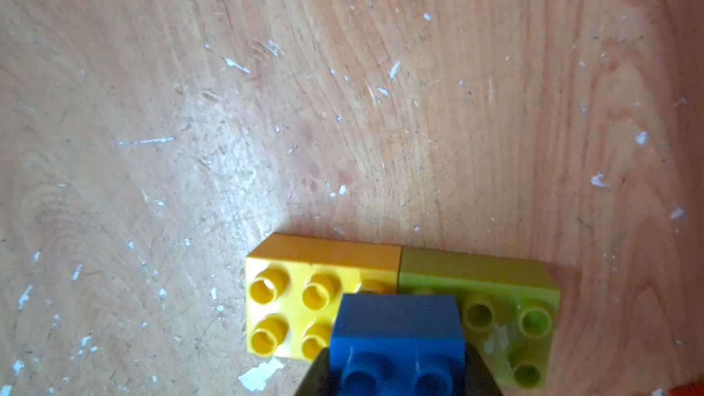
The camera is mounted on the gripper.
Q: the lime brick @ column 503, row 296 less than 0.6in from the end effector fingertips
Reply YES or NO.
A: NO.
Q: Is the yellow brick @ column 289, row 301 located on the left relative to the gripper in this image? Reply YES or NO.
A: YES.
